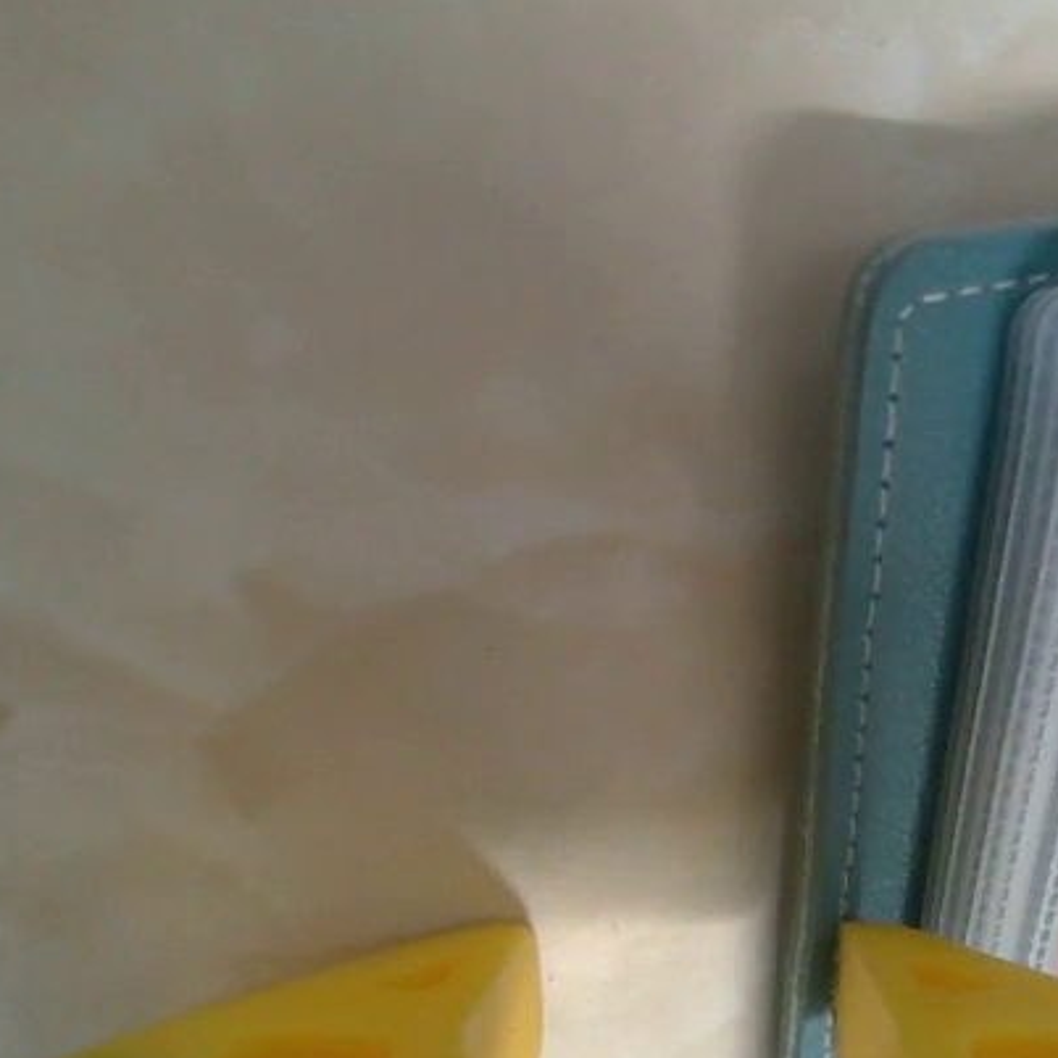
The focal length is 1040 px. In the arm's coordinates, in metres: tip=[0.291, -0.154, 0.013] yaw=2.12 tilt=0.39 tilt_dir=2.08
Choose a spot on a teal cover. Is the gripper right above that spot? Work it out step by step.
Teal cover: pixel (904, 609)
Where the gripper would land: (673, 947)
Offset right in the picture ≈ 0.014 m
Offset up in the picture ≈ 0.037 m
Picture right, in the arm's axes = (cos(yaw), sin(yaw)) = (cos(2.12), sin(2.12)) = (-0.522, 0.853)
Picture up, in the arm's axes = (-sin(yaw), cos(yaw)) = (-0.853, -0.522)
Move = offset right × picture right + offset up × picture up = 0.014 × (-0.522, 0.853) + 0.037 × (-0.853, -0.522) = (-0.039, -0.007) m
Target = tip + move = (0.291, -0.154) + (-0.039, -0.007) = (0.252, -0.161) m
Length of the move = √((-0.039)² + (-0.007)²) = 0.040 m
Lined up (within 0.02 m)? 0.040 ≥ 0.02, so no
